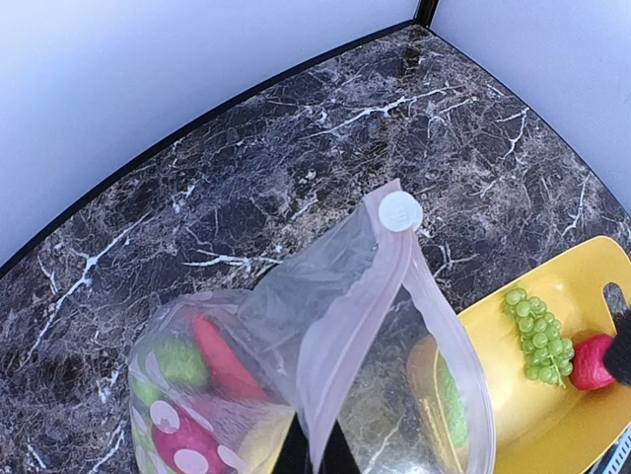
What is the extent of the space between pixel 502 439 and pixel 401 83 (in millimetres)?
547

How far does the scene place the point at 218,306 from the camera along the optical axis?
0.35 metres

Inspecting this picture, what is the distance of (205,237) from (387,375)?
0.26 meters

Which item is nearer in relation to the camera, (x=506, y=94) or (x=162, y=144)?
(x=162, y=144)

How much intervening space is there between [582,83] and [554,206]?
0.898 ft

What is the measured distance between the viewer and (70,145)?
0.35 meters

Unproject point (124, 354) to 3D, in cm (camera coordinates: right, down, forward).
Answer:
(-20.9, 13.2, 33.5)

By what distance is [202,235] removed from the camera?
0.40 metres

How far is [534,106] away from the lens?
22.31 inches

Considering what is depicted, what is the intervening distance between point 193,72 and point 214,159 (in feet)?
0.43

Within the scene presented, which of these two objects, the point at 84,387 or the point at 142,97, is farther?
the point at 142,97

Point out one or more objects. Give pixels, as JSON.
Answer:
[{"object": "zipper", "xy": [357, 320]}]

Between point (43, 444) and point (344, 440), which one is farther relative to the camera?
point (43, 444)

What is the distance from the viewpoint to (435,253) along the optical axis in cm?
39.9

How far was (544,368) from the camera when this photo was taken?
31.5cm

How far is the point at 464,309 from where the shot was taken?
372mm

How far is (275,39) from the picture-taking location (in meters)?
0.46

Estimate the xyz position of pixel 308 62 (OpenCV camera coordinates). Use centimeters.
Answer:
(0.2, -30.5, 53.6)
